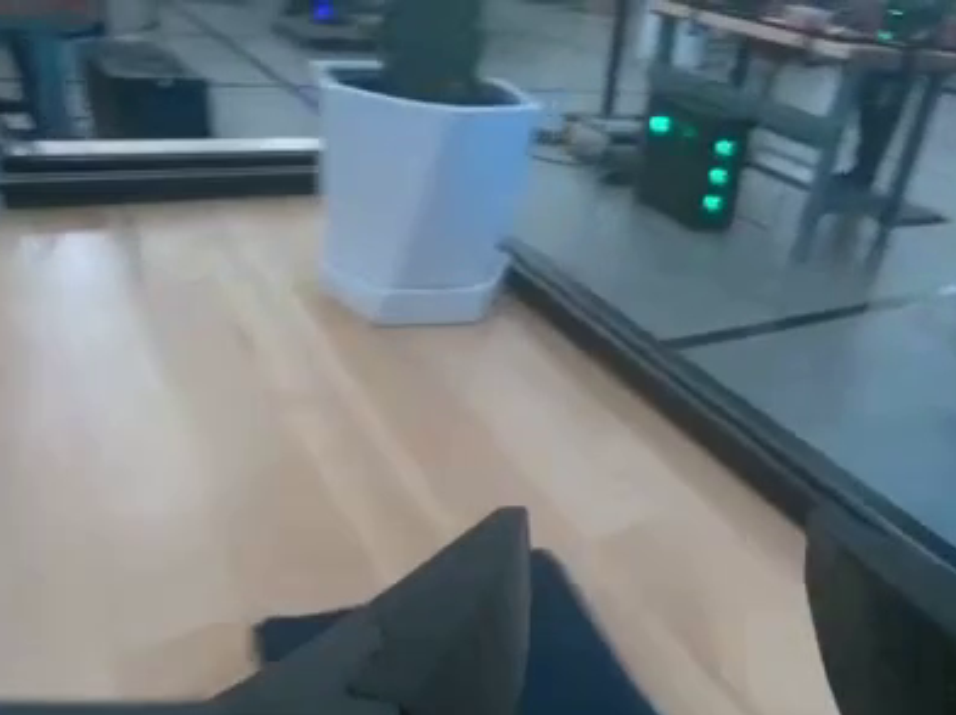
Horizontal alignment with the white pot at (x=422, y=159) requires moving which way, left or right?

Left.

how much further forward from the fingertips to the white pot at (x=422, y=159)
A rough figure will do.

15 inches.

